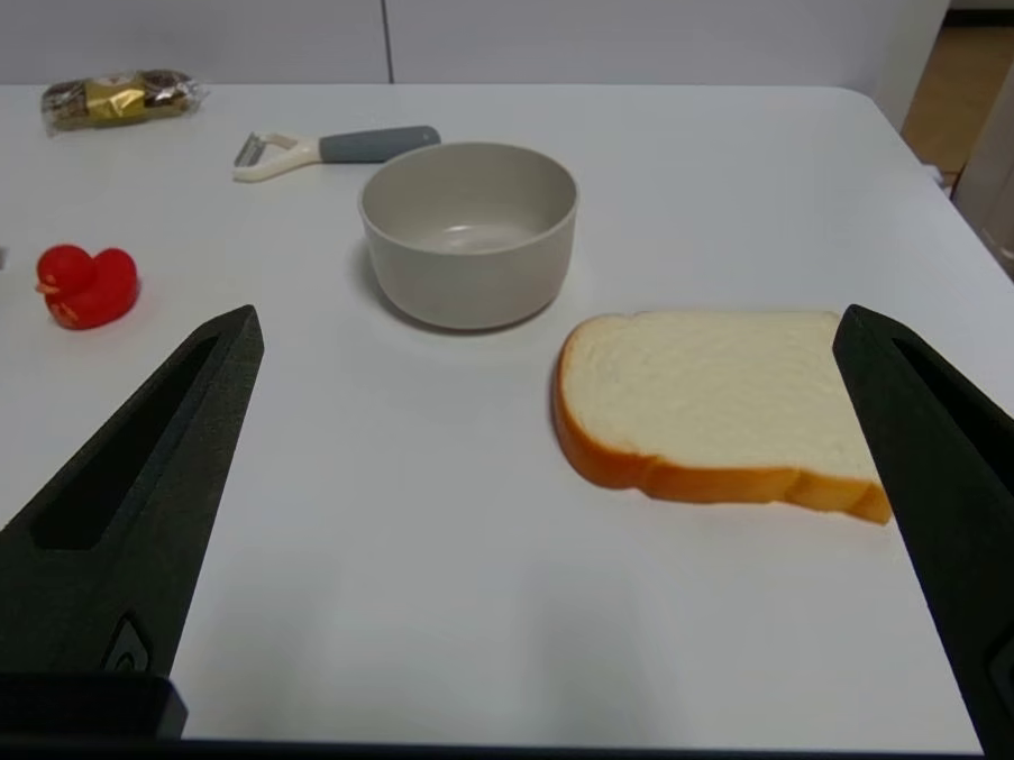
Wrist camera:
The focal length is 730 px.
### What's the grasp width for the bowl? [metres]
Best guess: 0.102 m.

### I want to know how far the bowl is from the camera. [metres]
Estimated at 0.441 m.

